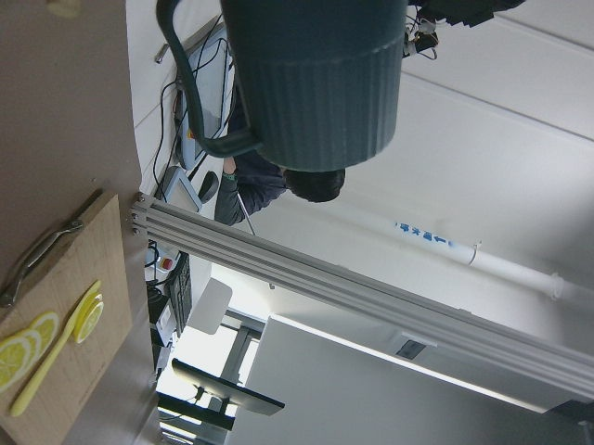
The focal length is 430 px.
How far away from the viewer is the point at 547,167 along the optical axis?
246.0 centimetres

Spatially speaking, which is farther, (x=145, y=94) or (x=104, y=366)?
(x=145, y=94)

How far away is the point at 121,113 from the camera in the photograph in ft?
1.639

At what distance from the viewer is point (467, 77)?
7.410 feet

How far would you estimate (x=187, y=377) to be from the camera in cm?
120.8

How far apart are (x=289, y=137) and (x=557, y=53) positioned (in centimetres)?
243.2

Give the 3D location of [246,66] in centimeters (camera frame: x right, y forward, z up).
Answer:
(-2.2, 18.4, 6.8)

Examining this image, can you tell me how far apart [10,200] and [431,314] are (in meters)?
0.507

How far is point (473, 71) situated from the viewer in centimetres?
223.5

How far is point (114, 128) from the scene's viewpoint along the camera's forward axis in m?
0.498

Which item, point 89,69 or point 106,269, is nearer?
point 89,69

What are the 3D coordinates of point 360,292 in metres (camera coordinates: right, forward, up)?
(0.087, 0.597, -0.093)

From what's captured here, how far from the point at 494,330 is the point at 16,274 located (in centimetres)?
57.5

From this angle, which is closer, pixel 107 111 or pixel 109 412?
pixel 107 111

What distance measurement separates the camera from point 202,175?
4.254 ft

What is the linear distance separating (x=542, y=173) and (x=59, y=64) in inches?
105.08

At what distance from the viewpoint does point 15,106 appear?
33.8 cm
